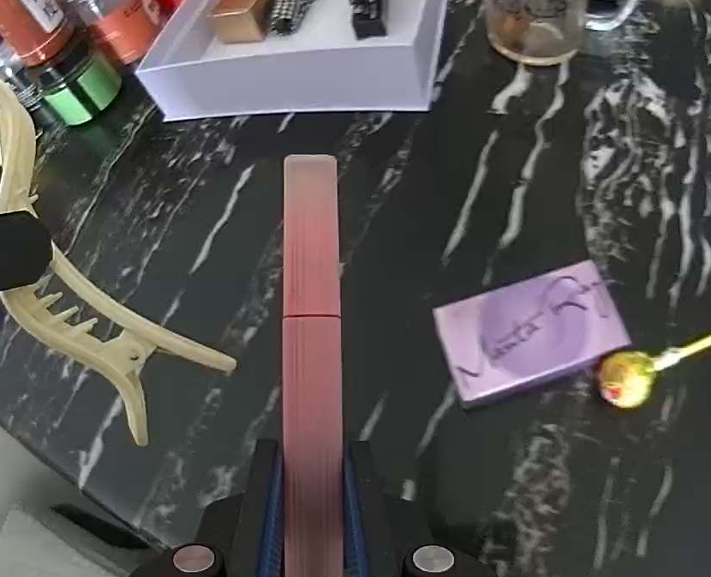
Prompt: The lilac box at (x=307, y=24) or the lilac card at (x=530, y=345): which one is farther away from the camera? Tell me briefly.
Response: Probably the lilac box.

Prompt: Is it the long pink tube at (x=312, y=332) or the spot at pixel (x=382, y=504) that's closer to the camera? Tell me briefly.
Response: The spot at pixel (x=382, y=504), it seems.

Prompt: What's the depth of the spot at pixel (x=390, y=349) in this frame? Answer in a sentence.
Response: It's roughly 27.9 centimetres from the lens.

Prompt: What distance is the spot at pixel (x=500, y=32) from the camera at? Tell me briefly.
Response: 34.1 centimetres.

Prompt: What depth would a depth sensor at the camera report for the spot at pixel (x=702, y=353)? Tell me briefly.
Response: 23.6 centimetres or so.

Prompt: What's the camera depth reading for the spot at pixel (x=133, y=280)? Tell me briefly.
Response: Looks like 34.3 centimetres.

Prompt: Judging from the image, how far is the long pink tube at (x=312, y=332) from the lilac box at (x=307, y=24)? Tell me briefly.
Response: Somewhere around 40.0 centimetres.

